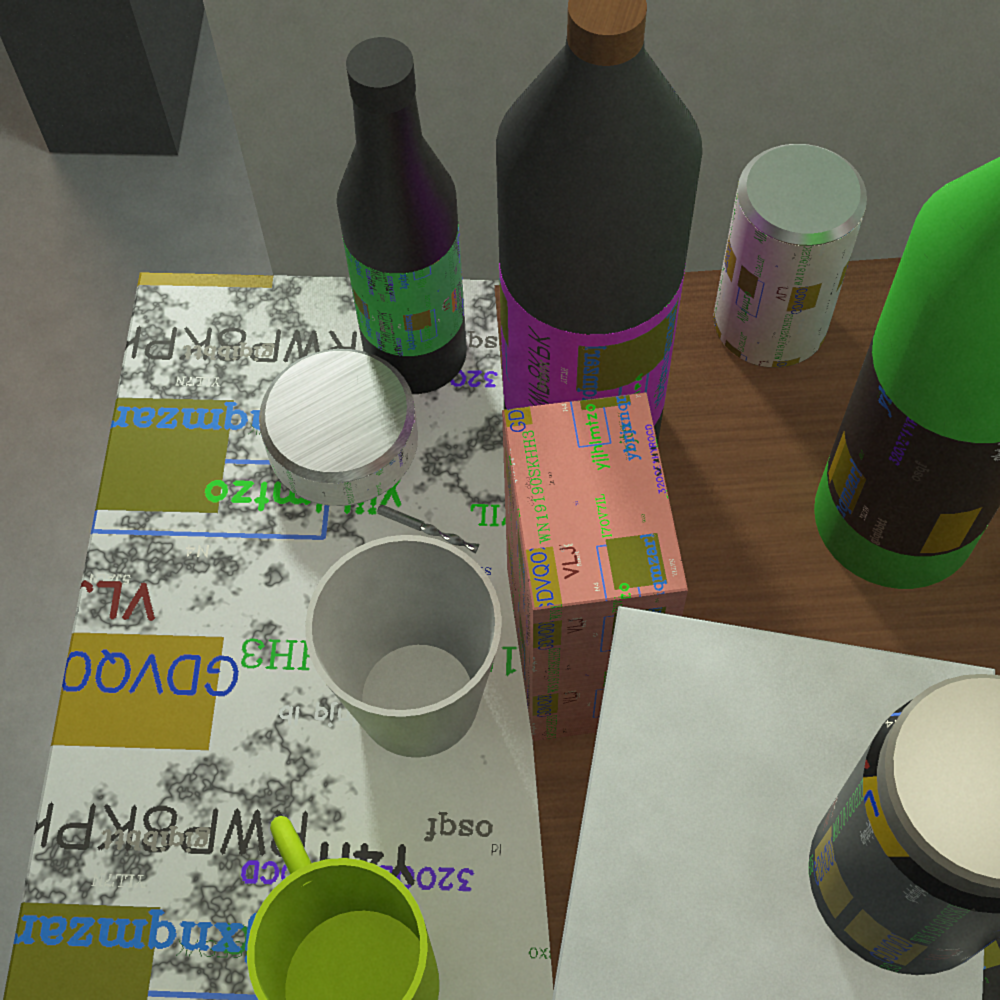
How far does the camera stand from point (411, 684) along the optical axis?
0.761 m

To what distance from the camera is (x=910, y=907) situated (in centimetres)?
44.0

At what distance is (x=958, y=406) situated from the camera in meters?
0.628

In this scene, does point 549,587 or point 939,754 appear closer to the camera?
point 939,754

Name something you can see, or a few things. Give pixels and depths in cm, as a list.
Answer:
- cup (406, 640): 76.7 cm

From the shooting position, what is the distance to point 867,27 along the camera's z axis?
3.511ft

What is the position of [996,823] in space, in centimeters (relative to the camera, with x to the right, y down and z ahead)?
(13.8, 9.0, 41.1)

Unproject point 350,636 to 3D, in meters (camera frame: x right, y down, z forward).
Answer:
(-0.074, 0.067, 0.728)

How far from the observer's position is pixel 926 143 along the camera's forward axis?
46.27 inches

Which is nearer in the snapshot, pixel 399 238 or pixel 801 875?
pixel 801 875

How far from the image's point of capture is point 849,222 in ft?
2.455

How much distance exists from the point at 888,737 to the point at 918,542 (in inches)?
12.87

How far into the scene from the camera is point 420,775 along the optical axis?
0.743 metres

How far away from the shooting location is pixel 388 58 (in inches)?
25.91

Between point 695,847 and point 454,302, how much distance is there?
1.185ft

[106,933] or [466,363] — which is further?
[466,363]

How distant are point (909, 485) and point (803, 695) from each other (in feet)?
0.577

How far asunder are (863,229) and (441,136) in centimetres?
37.4
